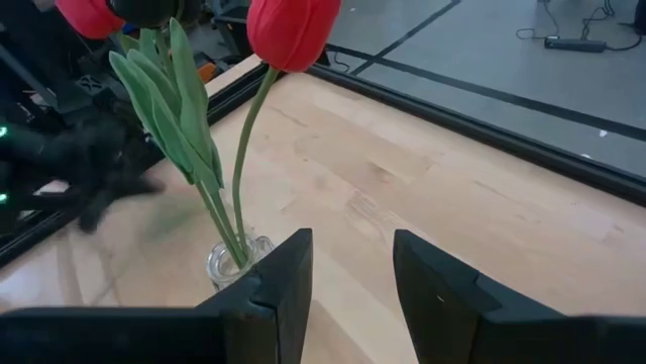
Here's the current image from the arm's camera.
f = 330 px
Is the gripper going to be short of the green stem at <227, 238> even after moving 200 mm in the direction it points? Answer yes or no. no
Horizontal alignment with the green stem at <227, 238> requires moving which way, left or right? left
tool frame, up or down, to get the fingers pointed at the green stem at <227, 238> down
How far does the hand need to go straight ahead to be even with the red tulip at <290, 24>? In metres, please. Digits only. 0.05
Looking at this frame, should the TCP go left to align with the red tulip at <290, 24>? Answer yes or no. yes
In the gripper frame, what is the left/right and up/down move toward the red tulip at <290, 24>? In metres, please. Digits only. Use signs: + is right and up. (-0.02, 0.07)
